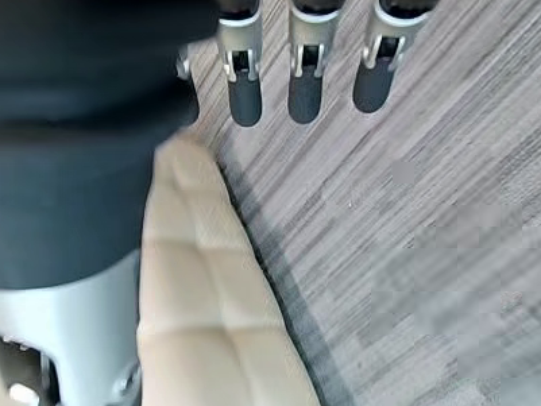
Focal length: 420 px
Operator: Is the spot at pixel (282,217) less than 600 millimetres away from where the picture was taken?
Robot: no
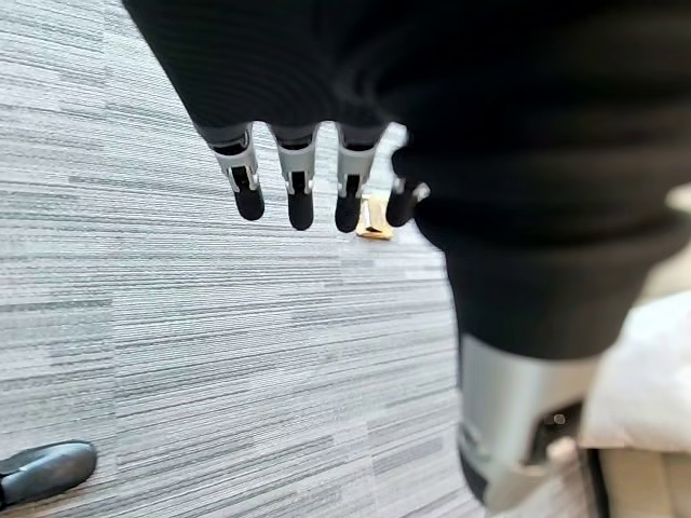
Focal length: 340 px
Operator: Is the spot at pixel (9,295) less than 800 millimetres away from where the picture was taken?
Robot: yes
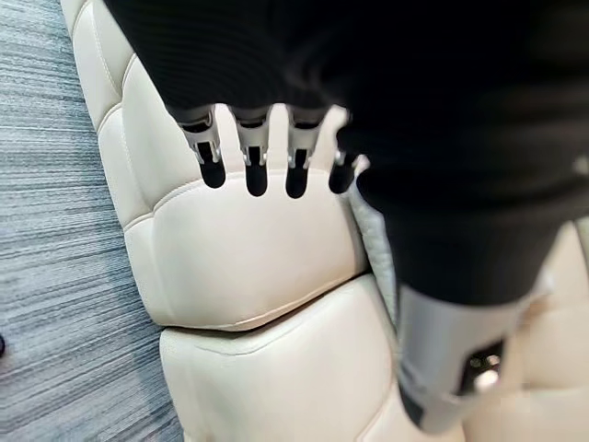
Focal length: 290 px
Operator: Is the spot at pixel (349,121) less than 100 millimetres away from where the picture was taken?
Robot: yes
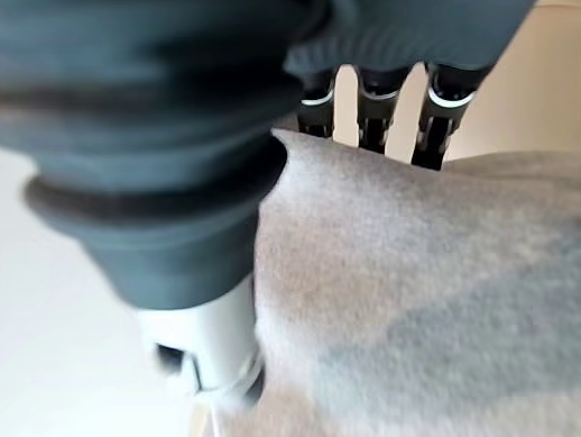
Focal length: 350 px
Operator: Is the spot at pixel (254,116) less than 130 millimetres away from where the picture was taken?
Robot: yes
